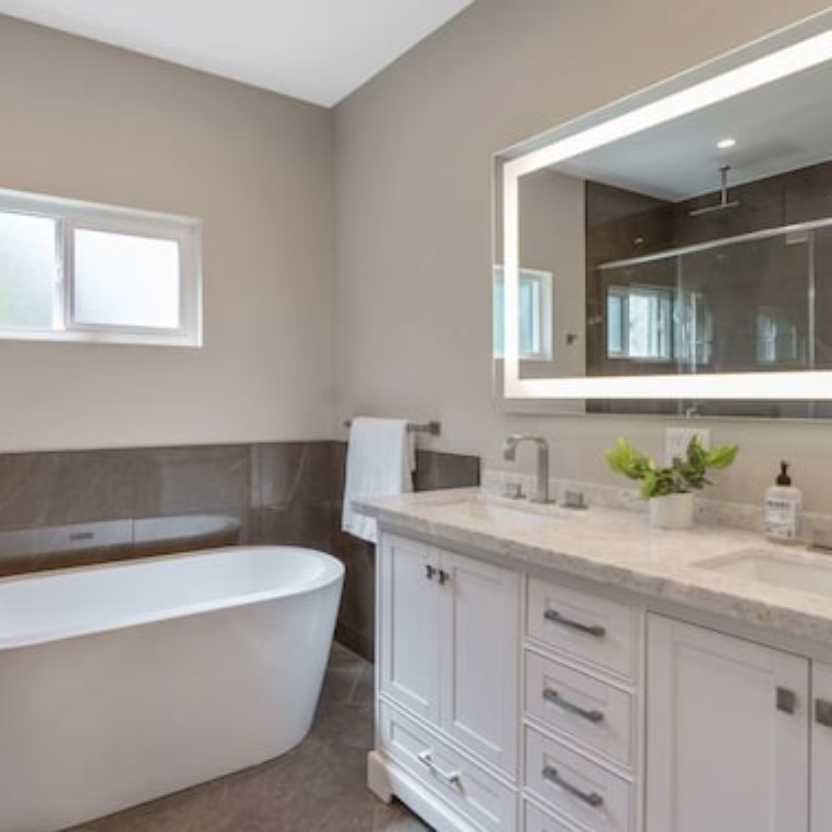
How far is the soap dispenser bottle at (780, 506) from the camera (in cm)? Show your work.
Endpoints: (783, 460), (782, 542)
Physical span ≈ 20.3 cm
Apparent span = √((783 - 782)² + (542 - 460)²) = 82 px
Focal length ≈ 630 px
Depth = focal length · physical span / apparent span = 630 · 20.3 / 82 = 156.0 cm
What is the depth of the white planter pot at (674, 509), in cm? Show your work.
Endpoints: (647, 511), (695, 511)
Physical span ≈ 13.1 cm
Apparent span = 695 - 647 = 48 px
Depth = focal length · physical span / apparent span = 630 · 13.1 / 48 = 171.9 cm
